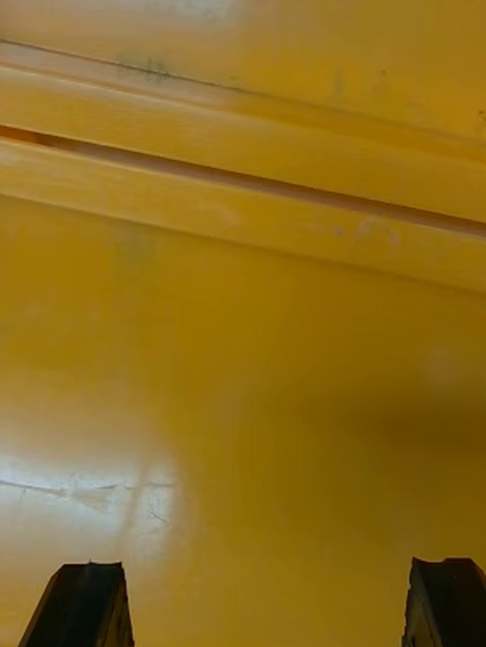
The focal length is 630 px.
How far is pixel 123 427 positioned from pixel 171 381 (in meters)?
0.03

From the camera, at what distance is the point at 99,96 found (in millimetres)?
155

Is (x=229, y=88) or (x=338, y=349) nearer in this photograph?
(x=229, y=88)

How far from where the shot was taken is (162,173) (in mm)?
164

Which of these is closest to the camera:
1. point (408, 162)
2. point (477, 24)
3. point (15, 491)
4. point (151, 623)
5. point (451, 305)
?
point (408, 162)

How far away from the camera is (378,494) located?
10.54 inches

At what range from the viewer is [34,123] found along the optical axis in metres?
0.16

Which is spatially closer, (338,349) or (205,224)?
(205,224)

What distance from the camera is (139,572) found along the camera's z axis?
0.29 m

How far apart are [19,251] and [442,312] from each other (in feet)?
0.53

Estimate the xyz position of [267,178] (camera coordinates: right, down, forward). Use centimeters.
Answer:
(0.6, -3.7, 15.9)

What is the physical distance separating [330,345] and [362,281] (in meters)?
0.03

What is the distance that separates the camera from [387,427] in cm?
25.6

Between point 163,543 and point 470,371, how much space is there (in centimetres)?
15.0

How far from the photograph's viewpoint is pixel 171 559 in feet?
0.93

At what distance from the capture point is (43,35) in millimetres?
206

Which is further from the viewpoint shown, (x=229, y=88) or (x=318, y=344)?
(x=318, y=344)

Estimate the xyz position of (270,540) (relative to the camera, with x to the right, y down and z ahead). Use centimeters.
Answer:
(1.2, 9.4, 27.7)

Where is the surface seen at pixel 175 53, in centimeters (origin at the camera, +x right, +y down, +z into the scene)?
(-2.3, -9.1, 20.7)

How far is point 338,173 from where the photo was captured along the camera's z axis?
157mm

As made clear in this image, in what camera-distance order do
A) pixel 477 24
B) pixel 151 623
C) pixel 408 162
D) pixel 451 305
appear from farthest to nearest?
pixel 151 623
pixel 451 305
pixel 477 24
pixel 408 162

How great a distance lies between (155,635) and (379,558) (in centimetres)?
10.9

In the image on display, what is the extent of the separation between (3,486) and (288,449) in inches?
4.73
